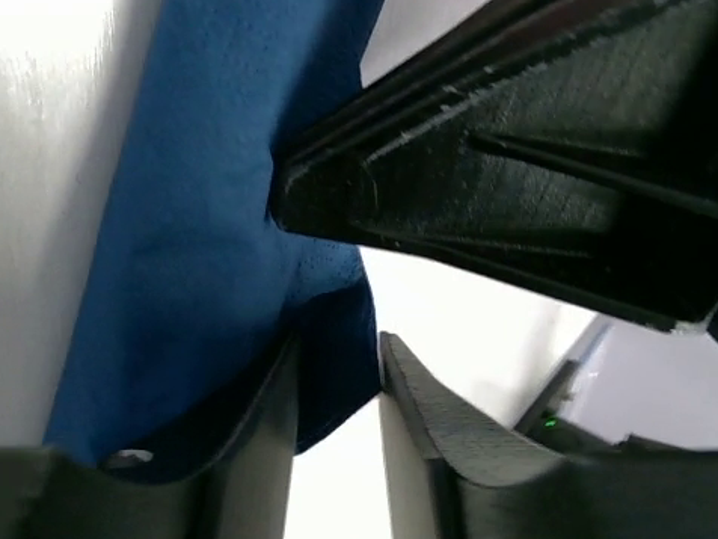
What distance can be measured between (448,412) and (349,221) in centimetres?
3.7

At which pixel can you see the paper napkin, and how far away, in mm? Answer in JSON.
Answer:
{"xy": [204, 209], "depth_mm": 103}

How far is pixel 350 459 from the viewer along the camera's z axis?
8.60 inches

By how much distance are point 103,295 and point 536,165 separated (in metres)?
0.076

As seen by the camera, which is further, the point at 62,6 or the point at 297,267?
the point at 297,267

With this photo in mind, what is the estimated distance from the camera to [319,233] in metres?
0.109

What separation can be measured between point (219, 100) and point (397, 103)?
0.096ft

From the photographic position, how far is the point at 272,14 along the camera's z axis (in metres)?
0.097

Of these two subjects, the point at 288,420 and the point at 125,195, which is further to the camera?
the point at 288,420

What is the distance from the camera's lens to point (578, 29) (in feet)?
0.283

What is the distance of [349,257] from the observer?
0.142 metres

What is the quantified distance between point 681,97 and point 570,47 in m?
0.022

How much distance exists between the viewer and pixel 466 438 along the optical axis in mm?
83

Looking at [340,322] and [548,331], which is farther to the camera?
[548,331]

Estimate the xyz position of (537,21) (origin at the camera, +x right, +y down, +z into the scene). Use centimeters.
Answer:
(2.7, -3.8, 9.1)

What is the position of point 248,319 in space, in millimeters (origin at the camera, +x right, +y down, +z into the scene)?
(-23, 10, 121)

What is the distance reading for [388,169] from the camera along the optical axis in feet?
0.329

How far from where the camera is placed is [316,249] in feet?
0.439
